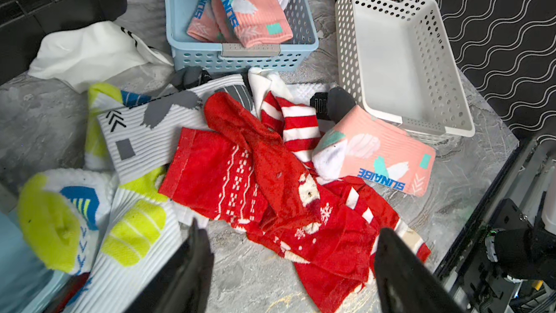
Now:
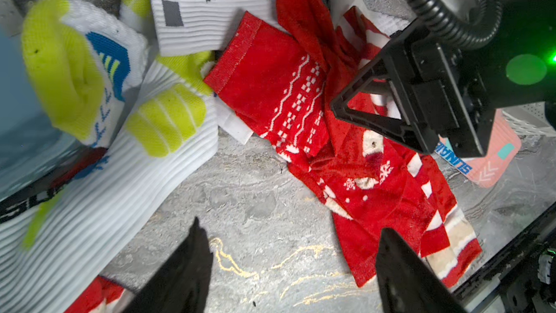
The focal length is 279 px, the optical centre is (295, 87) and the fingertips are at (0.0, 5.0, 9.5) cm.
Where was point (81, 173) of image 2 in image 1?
[72, 299]
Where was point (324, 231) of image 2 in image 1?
[290, 281]
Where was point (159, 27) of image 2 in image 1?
[116, 163]
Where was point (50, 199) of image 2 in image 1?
out of view
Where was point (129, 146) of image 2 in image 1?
[107, 264]
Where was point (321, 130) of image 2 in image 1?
[259, 199]
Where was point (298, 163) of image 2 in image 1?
[252, 231]
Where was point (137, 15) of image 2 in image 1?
[98, 157]
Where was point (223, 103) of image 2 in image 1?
[177, 204]
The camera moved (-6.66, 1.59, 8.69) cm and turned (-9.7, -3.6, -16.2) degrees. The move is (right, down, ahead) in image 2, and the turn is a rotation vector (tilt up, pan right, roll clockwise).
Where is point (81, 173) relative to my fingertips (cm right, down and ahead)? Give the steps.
Same point in image 1: (72, 299)
Lens distortion: small
Corrected for the turn = (72, 299) rotated by (9.7, 3.6, 16.2) degrees = (79, 169)
Parallax in y = 169 - 173 = -4 px, too small to triangulate
Depth ≈ 18.8 cm
Right of the camera ≈ -14.4 cm
Down from the camera ≈ 5.5 cm
Offset = (right, down, depth) - fingertips = (-14.4, 5.5, 18.8) - (0.0, 5.0, 9.5) = (-14.4, 0.5, 9.3) cm
Between the fingers? no
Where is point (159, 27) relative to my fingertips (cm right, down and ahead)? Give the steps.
Same point in image 1: (116, 163)
Lens distortion: small, but non-square pixels can throw off triangulation
Depth ≈ 21.6 cm
Right of the camera ≈ -10.5 cm
Down from the camera ≈ -4.3 cm
Offset = (right, down, depth) - fingertips = (-10.5, -4.3, 21.6) - (0.0, 5.0, 9.5) = (-10.5, -9.3, 12.1) cm
Between the fingers? no
